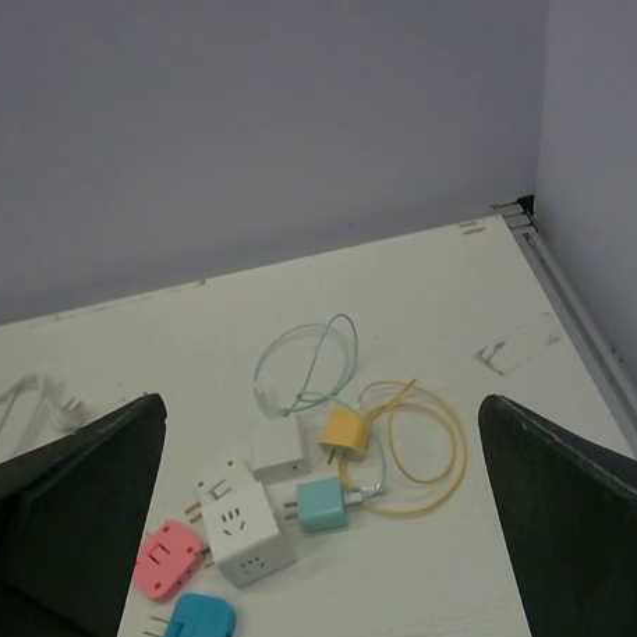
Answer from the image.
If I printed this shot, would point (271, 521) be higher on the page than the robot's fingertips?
no
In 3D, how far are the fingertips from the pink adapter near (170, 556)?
42.1 centimetres
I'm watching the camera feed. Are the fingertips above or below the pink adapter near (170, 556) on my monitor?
above
